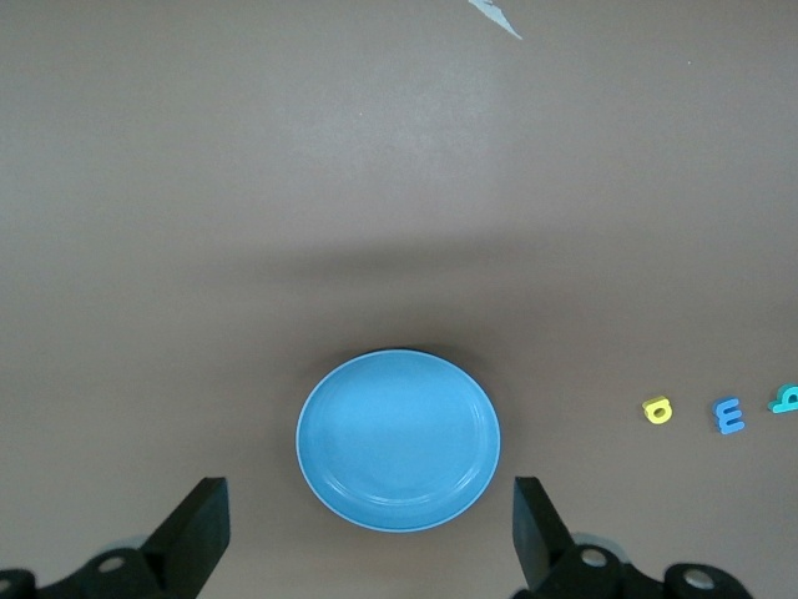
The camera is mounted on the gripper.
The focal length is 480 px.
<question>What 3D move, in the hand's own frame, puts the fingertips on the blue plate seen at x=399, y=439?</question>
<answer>right 0.3 inches, then down 4.0 inches, then forward 12.4 inches</answer>
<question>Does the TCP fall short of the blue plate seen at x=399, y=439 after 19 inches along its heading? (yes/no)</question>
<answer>no</answer>
